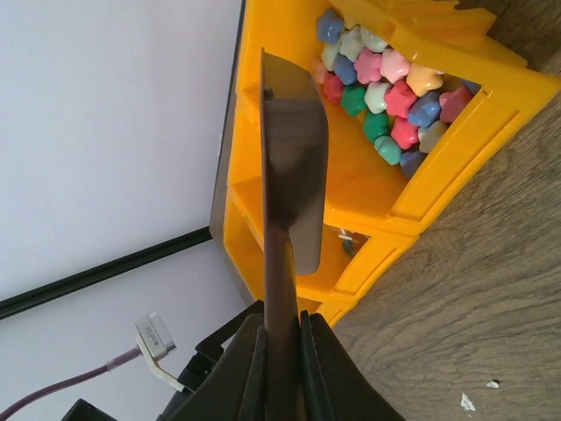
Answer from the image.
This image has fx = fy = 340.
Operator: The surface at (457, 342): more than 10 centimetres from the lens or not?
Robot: yes
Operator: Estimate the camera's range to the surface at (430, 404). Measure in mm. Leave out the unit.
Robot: 327
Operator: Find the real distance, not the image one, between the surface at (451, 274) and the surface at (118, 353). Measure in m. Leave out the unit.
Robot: 0.71
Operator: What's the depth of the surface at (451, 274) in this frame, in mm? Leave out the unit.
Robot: 256
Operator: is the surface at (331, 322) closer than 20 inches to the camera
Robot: yes
